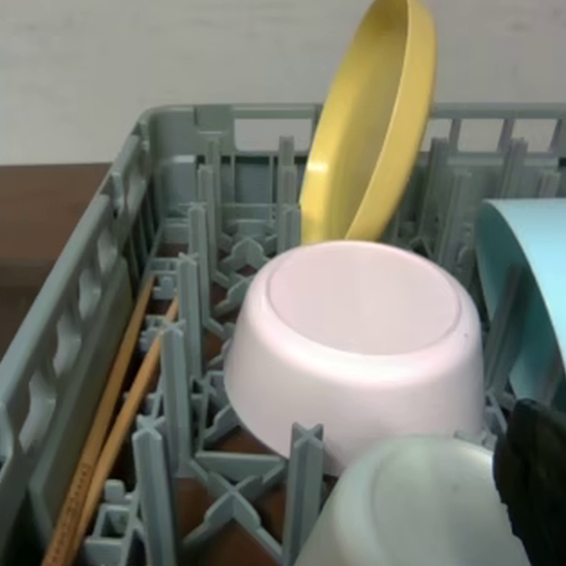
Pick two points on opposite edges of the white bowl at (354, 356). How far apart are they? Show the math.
Actual size ~ 10.3 cm
Opposite edges: (228, 357), (480, 357)
Apparent size = 480 - 228 = 252 px
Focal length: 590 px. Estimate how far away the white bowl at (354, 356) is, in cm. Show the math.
Depth = focal length * actual size / apparent size = 590 * 10.3 / 252 = 24.1 cm
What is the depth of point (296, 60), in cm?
55.0
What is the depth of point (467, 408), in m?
0.229
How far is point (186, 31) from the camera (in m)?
0.544
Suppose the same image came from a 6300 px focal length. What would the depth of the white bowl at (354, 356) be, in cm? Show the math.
Depth = focal length * actual size / apparent size = 6300 * 10.3 / 252 = 257.5 cm
